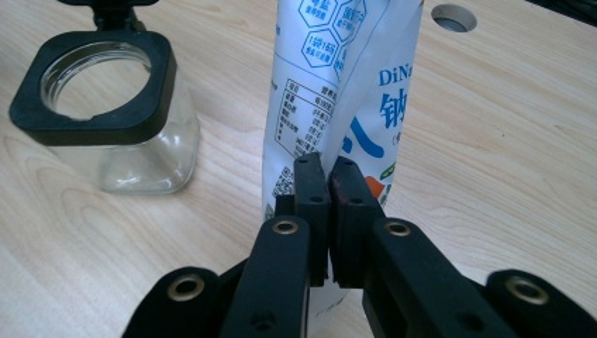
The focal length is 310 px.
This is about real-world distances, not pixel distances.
The point at (64, 58) is how far from the point at (227, 137)? Roughly is fine. -> 0.11 m.
The point at (513, 104) is how far from the point at (109, 178)? Roughly is fine. -> 0.33 m.
The point at (572, 151) is how far from the point at (335, 196)? Roughly is fine. -> 0.27 m.
So how far away from us is the point at (335, 196) in this picture? Roughly is fine. -> 0.09 m.
What's the distance from my viewpoint to the point at (109, 178)? Roughly is fine. -> 0.20 m.
Less than 0.5 m from the camera: is that where the point at (572, 151) is? True or false? -> True.
Where along the depth axis is the point at (40, 213), counting from the camera? Roughly is fine. -> 0.21 m.
Estimate depth: the point at (513, 104). Roughly is fine. -> 0.27 m.
